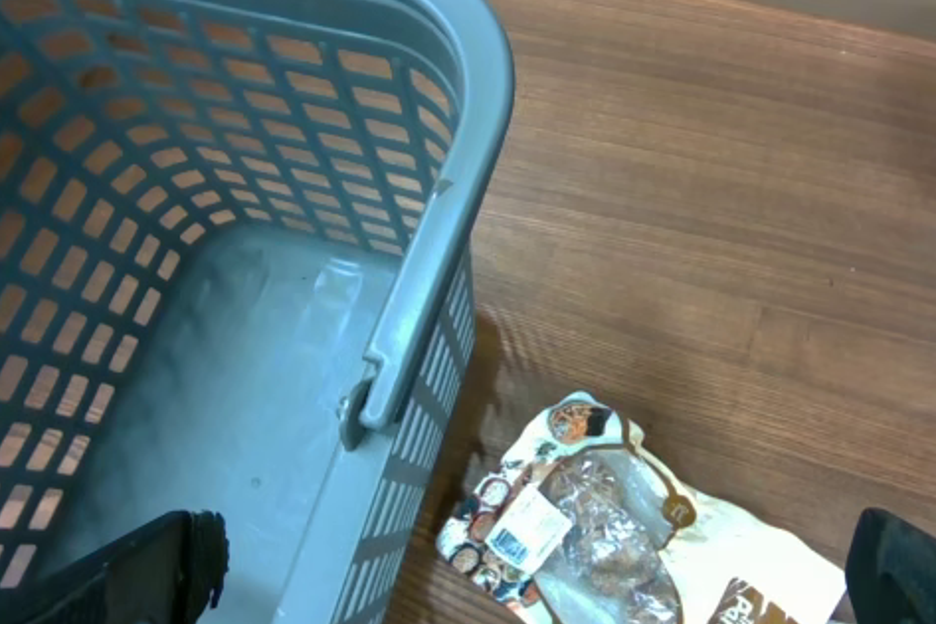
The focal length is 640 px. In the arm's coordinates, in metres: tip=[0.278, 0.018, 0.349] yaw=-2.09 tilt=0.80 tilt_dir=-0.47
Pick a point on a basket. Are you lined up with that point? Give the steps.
Basket: pixel (200, 131)
Where the gripper would land if lowered straight down: (556, 549)
Gap right in the image ≈ -0.213 m
Gap up in the image ≈ 0.239 m
Image right, in the arm's axes = (cos(yaw), sin(yaw)) = (cos(-2.09), sin(-2.09)) = (-0.496, -0.868)
Image up, in the arm's axes = (-sin(yaw), cos(yaw)) = (0.868, -0.496)
Move = gap right × image right + gap up × image up = -0.213 × (-0.496, -0.868) + 0.239 × (0.868, -0.496) = (0.313, 0.066) m
Goal = tip + move = (0.278, 0.018) + (0.313, 0.066) = (0.591, 0.084) m
Length of the move = √(0.313² + 0.066²) = 0.320 m
Lined up (within 0.02 m)? 0.320 ≥ 0.02, so no
